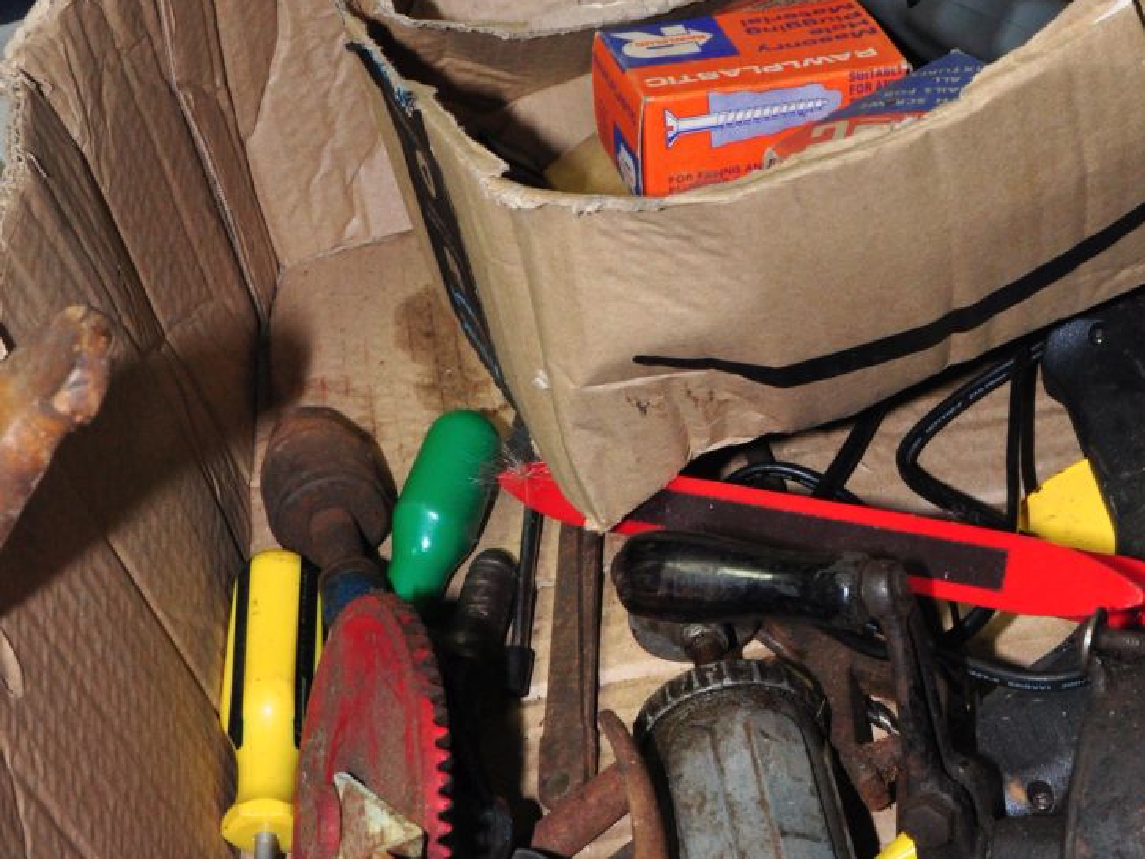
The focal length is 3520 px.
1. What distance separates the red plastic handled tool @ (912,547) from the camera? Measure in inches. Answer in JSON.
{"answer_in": 38.1}
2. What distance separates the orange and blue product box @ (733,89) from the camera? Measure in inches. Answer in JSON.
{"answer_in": 39.4}
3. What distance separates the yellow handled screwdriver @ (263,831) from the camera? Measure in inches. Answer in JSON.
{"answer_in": 39.2}
